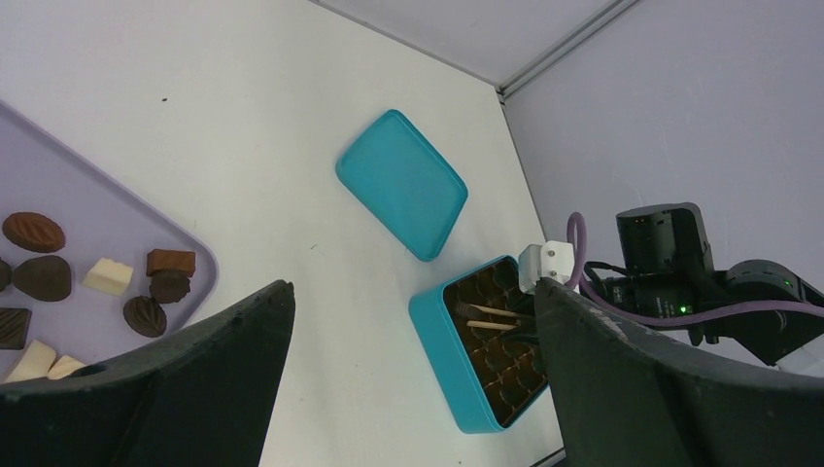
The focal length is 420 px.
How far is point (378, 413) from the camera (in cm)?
44.3
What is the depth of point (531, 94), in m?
0.953
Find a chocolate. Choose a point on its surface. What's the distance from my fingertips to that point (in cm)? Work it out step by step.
Where the fingertips would meet: pixel (413, 287), depth ≈ 14.9 cm
Chocolate: pixel (41, 276), depth ≈ 28.4 cm
Ahead = object depth − fingertip depth = 28.4 − 14.9 = 13.5 cm
Right of the fingertips ≈ -25.6 cm
Down from the fingertips ≈ 1.0 cm
Total distance = √(ahead² + right² + down²) = √(13.5² + (-25.6)² + 1.0²) = 29.0 cm
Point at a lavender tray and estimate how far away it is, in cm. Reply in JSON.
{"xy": [52, 185], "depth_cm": 32.6}
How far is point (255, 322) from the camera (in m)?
0.110
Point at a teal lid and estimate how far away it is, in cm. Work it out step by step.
Location: (395, 174)
Opposite edges: (360, 136), (451, 227)
Size in the image = √((451 − 360)² + (227 − 136)²) = 129 px
Physical size ≈ 18.8 cm
Distance from the camera = focal length × physical size / size in the image = 420 × 18.8 / 129 = 61.2 cm
